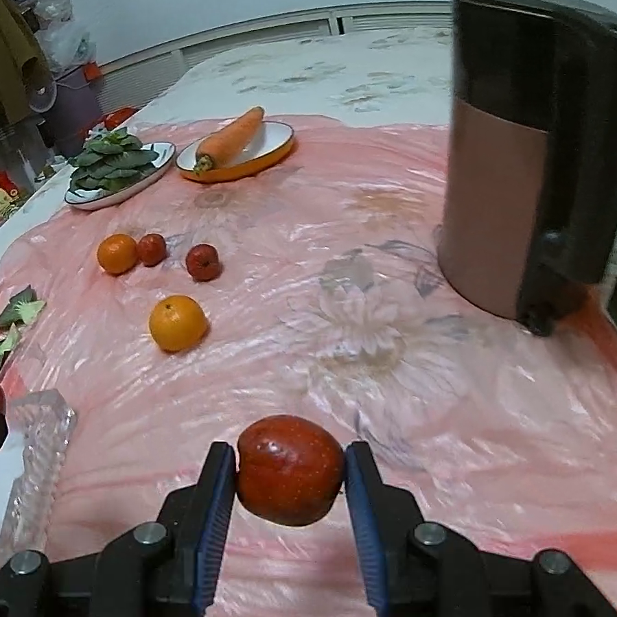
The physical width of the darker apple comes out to 3 centimetres.
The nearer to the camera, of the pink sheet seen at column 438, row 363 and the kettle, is the kettle.
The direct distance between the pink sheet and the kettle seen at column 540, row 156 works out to 15 centimetres.
